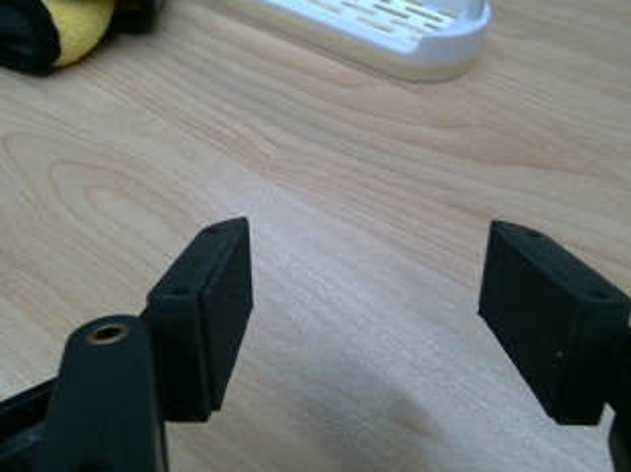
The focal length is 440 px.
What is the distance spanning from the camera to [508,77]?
226 millimetres

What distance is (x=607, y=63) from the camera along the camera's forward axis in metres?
0.238

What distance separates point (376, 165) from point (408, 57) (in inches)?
2.58

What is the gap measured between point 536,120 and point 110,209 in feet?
0.627

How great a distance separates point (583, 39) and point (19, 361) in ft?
1.025

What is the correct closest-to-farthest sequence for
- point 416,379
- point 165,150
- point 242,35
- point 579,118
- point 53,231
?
point 416,379 → point 53,231 → point 165,150 → point 579,118 → point 242,35

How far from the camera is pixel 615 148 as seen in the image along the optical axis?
19.5 centimetres

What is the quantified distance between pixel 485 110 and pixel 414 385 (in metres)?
0.142

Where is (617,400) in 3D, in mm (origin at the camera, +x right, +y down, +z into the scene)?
(47, 26, 67)

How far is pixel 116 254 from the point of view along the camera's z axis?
155mm

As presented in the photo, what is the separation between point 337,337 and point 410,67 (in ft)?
0.471

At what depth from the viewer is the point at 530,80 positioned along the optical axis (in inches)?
8.88

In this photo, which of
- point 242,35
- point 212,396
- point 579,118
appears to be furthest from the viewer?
point 242,35

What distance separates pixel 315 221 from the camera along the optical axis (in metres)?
0.166

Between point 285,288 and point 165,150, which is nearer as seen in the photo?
point 285,288

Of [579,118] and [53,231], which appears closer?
[53,231]

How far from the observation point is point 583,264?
79 millimetres

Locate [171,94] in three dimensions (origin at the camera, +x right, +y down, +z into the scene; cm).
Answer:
(-6.7, -6.7, 20.9)

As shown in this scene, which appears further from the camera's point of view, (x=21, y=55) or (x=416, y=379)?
(x=21, y=55)

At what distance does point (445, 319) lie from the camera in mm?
143

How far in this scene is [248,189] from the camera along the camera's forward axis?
0.175 metres

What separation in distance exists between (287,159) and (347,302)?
0.071 metres

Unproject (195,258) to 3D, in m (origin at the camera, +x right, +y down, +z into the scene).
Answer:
(-0.022, 0.004, 0.082)
